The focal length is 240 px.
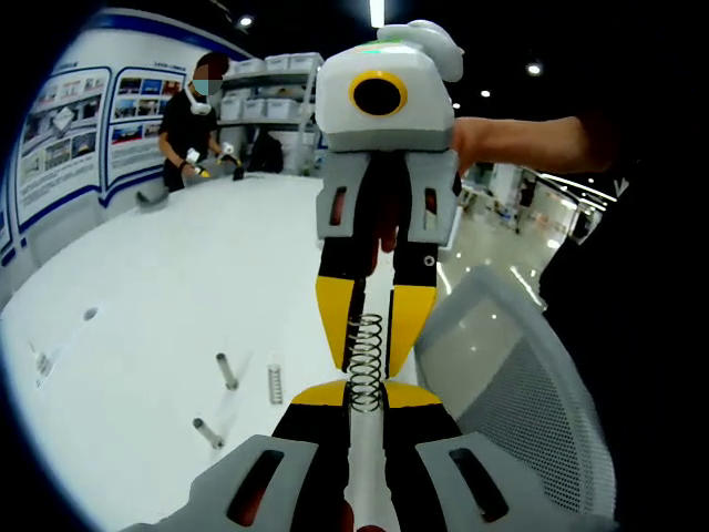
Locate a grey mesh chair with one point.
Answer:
(522, 388)

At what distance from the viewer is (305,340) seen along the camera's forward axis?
33.0cm

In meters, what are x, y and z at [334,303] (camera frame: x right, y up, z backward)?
(-0.012, -0.015, -0.115)

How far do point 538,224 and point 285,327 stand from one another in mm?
5893

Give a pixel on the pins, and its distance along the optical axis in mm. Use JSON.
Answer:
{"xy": [225, 369], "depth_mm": 211}

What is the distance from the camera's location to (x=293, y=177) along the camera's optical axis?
154.8 centimetres

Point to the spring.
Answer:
[366,360]

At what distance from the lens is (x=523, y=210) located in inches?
187.92

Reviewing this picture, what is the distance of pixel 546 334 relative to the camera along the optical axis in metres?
0.20

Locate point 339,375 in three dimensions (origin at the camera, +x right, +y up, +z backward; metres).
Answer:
(-0.026, -0.136, -0.287)

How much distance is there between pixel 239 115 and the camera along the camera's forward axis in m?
1.96

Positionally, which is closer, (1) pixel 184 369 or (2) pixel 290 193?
(1) pixel 184 369

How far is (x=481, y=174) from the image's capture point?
214.33 inches

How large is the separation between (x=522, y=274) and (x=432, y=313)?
327.5 centimetres

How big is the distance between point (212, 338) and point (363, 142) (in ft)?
1.06

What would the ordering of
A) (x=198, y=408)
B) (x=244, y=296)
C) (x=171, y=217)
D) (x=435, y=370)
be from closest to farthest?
1. (x=198, y=408)
2. (x=435, y=370)
3. (x=244, y=296)
4. (x=171, y=217)

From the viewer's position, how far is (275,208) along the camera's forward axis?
0.85m

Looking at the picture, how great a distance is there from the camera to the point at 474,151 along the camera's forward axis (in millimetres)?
184

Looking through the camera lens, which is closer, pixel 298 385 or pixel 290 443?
pixel 290 443

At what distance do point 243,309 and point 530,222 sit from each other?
6.07 meters
